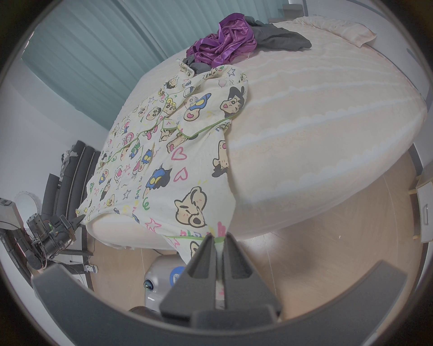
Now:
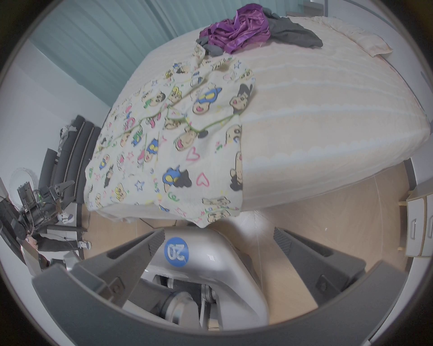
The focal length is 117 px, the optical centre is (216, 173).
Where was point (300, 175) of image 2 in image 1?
[311, 200]
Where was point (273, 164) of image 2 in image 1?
[279, 193]
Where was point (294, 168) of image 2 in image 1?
[304, 195]
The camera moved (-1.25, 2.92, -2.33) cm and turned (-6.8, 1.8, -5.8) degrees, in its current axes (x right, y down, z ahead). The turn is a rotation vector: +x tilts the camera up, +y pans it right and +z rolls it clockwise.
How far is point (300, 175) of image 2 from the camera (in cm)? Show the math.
In image 1: (311, 200)
Lens distortion: too large to triangulate
Estimated depth ≈ 15.4 cm
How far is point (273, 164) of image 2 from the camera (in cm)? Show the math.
In image 1: (279, 193)
Lens distortion: too large to triangulate
Estimated depth ≈ 15.6 cm
